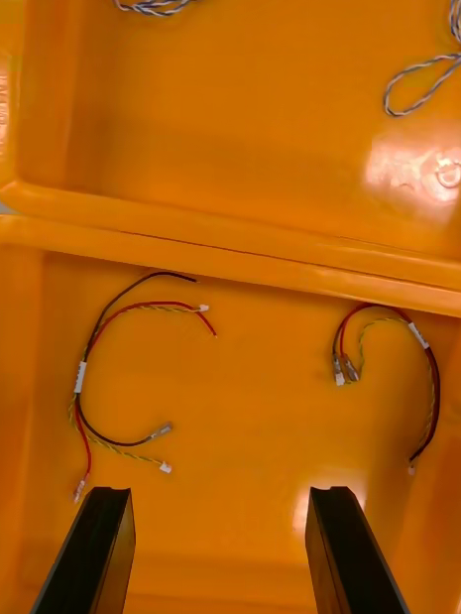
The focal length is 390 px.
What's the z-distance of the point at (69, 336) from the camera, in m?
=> 0.265 meters
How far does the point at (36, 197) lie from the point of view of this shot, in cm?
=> 18.8 centimeters
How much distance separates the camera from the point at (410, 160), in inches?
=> 10.5 inches
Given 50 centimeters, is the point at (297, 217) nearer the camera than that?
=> yes
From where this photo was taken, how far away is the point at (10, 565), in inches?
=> 11.1 inches
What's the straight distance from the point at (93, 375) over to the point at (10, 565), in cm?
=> 15.9 centimeters
